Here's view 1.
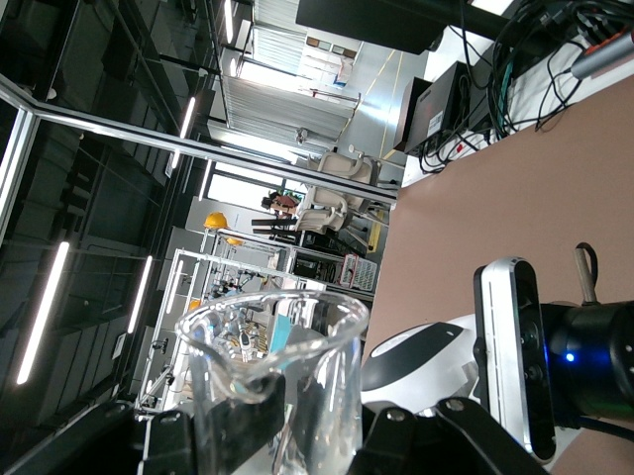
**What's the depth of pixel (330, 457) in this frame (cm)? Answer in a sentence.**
That's 9.0 cm.

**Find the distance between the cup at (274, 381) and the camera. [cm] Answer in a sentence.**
The cup at (274, 381) sits about 9.5 cm away.

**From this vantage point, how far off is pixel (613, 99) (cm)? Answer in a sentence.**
I'd estimate 51.3 cm.

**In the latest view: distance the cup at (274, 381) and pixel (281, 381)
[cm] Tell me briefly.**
Straight line: 0.2 cm.

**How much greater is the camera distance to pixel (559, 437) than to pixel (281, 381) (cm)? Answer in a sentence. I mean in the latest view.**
My estimate is 8.7 cm.

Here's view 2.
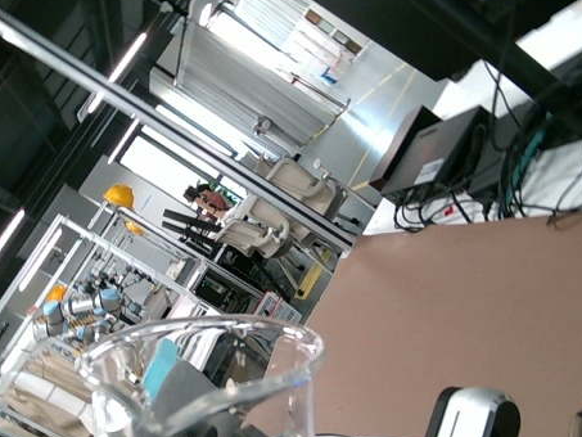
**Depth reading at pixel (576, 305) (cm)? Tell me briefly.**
56.5 cm from the camera.

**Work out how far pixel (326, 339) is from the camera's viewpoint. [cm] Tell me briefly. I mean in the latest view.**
110.3 cm, roughly.

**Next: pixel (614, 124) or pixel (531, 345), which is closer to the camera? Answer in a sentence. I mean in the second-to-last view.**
Pixel (531, 345) is in front.

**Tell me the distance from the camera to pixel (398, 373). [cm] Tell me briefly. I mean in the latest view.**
Approximately 78.1 cm.

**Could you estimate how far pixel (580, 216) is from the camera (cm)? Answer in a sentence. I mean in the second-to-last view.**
It's roughly 52.2 cm from the lens.

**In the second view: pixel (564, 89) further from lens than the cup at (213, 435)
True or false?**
True

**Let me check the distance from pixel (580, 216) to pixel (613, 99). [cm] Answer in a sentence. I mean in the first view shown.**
It's about 16.2 cm.

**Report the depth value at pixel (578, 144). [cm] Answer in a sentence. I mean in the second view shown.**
Its depth is about 73.9 cm.

